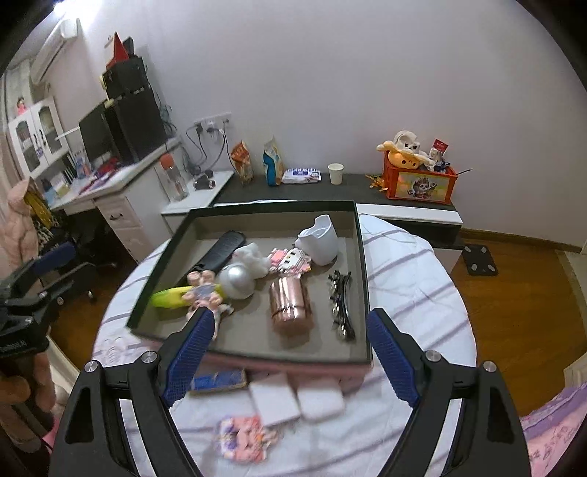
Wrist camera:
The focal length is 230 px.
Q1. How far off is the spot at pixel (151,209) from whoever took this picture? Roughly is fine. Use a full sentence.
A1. Relative to the camera, the spot at pixel (151,209) sits at a depth of 100 centimetres.

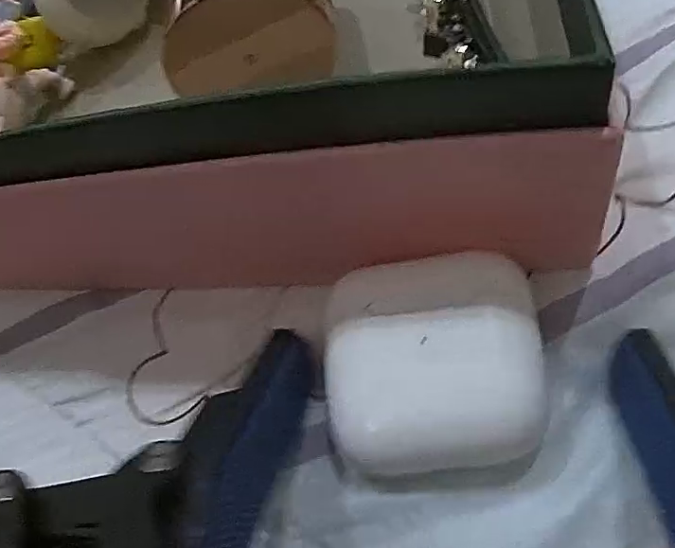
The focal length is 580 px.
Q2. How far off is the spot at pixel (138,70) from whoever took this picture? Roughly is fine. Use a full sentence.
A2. Relative to the camera, the spot at pixel (138,70) sits at a depth of 19 centimetres.

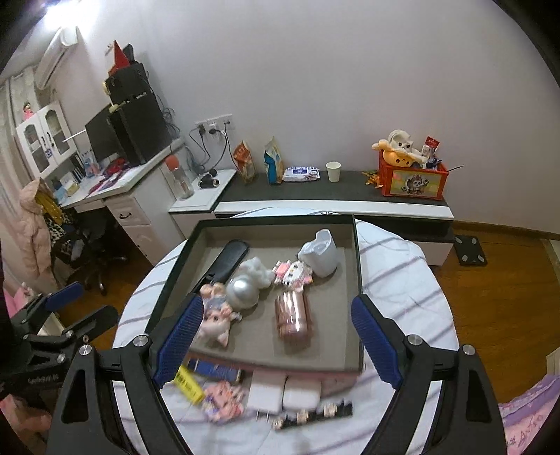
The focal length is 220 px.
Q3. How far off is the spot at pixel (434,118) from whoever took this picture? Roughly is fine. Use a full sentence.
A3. Relative to the camera, the spot at pixel (434,118) sits at a depth of 75 centimetres.

